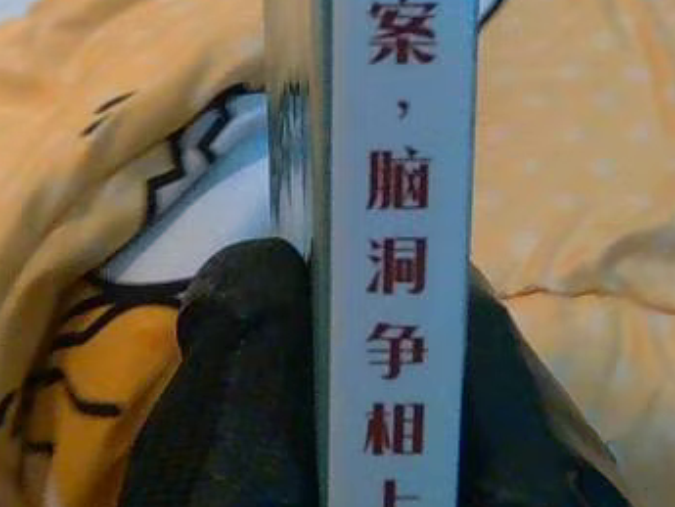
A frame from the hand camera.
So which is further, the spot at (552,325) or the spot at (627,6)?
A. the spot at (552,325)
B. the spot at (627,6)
B. the spot at (627,6)

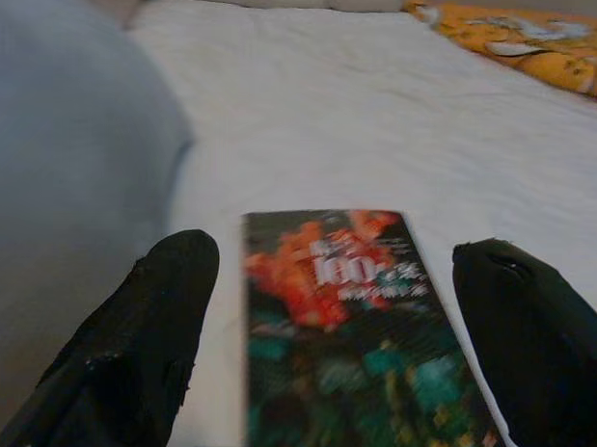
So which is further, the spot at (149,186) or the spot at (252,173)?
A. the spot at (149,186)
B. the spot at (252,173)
B. the spot at (252,173)

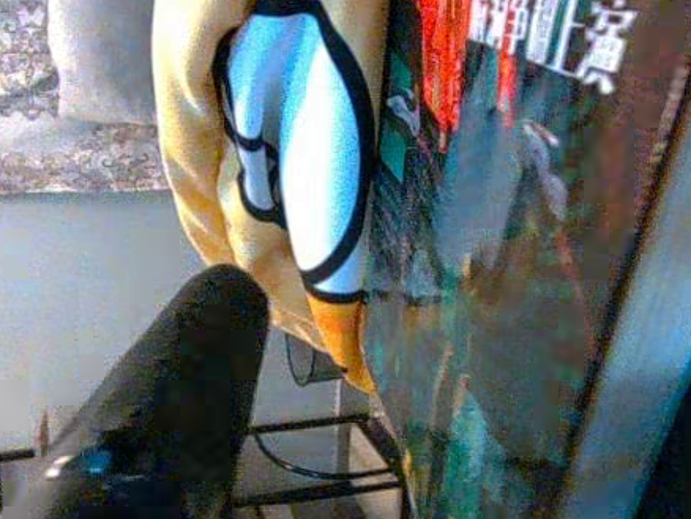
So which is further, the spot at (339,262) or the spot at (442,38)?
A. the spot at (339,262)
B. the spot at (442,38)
A. the spot at (339,262)

